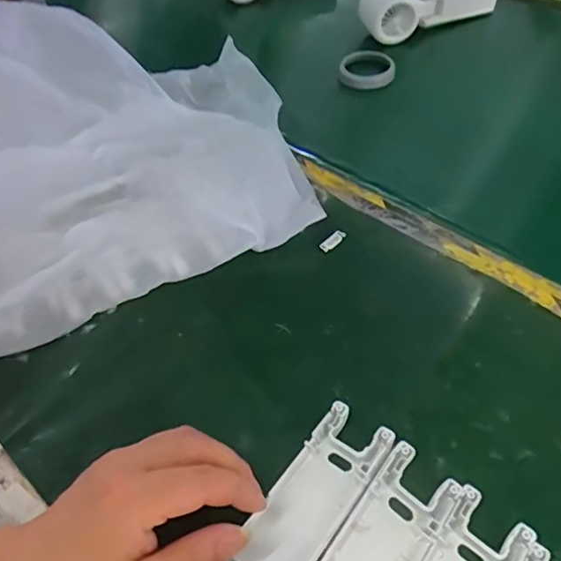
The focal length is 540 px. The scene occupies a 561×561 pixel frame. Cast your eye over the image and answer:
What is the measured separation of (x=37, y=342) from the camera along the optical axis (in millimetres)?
368

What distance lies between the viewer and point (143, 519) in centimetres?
23.8

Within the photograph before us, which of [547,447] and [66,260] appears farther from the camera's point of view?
[66,260]

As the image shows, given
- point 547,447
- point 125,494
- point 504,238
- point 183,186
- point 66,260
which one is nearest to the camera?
point 125,494

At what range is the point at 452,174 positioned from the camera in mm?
1062

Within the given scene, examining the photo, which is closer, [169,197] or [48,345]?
[48,345]

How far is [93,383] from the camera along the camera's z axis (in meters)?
0.337

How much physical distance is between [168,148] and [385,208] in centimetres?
18.2

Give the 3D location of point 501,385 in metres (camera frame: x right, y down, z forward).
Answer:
(0.133, 0.063, 0.329)

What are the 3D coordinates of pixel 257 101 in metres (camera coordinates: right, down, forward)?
(-0.022, -0.165, 0.489)

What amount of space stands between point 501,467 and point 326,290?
155 mm

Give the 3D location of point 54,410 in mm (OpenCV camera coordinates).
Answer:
(-141, 81, 331)

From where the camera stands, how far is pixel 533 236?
1.127m

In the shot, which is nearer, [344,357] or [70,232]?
[344,357]

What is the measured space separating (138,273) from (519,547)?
0.936 ft

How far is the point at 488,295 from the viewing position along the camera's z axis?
378 mm

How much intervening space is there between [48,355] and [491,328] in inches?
11.78

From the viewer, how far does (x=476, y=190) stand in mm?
1081

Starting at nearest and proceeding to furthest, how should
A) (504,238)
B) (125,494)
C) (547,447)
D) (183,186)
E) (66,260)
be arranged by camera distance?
(125,494), (547,447), (66,260), (183,186), (504,238)

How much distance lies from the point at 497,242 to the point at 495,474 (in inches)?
36.24

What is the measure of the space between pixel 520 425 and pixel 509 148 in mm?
843

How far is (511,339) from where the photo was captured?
13.76 inches

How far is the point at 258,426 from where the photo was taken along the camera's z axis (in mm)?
325
